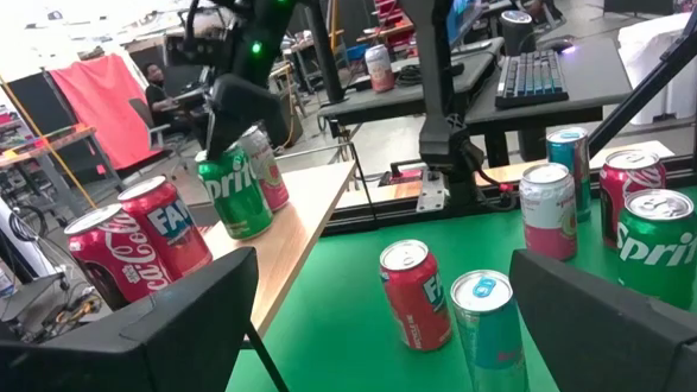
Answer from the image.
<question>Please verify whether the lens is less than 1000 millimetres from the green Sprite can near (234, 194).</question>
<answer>yes</answer>
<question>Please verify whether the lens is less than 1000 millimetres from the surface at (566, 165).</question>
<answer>yes</answer>
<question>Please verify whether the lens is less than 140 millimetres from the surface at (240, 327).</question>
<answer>yes</answer>
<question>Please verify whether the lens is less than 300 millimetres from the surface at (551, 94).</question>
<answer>no</answer>
